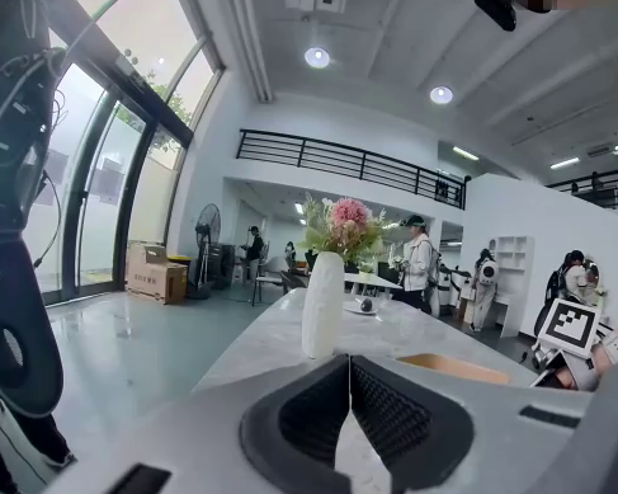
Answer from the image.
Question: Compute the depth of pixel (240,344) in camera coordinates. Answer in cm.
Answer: 33.8

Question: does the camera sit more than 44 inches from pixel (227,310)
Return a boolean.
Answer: true

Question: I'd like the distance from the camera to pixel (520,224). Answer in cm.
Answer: 220.0

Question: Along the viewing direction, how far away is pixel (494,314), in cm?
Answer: 243.9

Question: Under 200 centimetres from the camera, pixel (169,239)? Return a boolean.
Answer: false

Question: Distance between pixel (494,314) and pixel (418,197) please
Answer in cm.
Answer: 303.8

